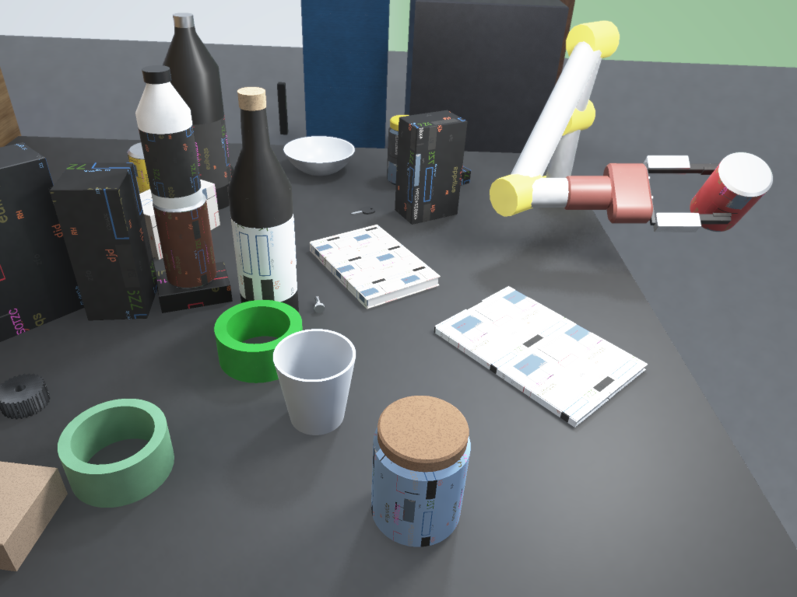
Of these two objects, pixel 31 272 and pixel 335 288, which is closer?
pixel 31 272

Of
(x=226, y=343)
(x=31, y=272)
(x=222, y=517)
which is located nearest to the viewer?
(x=222, y=517)

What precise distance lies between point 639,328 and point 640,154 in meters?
2.816

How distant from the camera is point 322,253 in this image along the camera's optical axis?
967 mm

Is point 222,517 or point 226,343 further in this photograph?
point 226,343

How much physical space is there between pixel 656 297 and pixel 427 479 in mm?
1943

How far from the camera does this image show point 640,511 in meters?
0.619

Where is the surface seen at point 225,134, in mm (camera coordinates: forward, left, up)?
(1061, 293, 277)

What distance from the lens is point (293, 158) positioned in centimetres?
120.0

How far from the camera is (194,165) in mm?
769

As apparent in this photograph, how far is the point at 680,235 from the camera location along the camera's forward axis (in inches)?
103.72

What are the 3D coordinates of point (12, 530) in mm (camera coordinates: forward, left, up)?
(529, 325, -196)

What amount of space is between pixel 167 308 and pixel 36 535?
34.9 centimetres

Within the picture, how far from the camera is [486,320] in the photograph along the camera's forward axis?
33.53 inches

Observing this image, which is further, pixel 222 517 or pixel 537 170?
pixel 537 170

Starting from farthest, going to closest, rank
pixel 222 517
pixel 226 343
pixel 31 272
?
pixel 31 272, pixel 226 343, pixel 222 517

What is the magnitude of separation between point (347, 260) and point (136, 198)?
30.5cm

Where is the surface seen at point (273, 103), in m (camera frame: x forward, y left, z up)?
(3.808, 0.757, 1.182)

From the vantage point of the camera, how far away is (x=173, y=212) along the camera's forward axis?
78.0cm

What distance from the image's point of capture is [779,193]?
3.030 meters

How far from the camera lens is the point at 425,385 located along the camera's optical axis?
75.4cm

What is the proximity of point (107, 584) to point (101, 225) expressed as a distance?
0.412 meters

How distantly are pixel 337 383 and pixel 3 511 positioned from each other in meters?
0.311
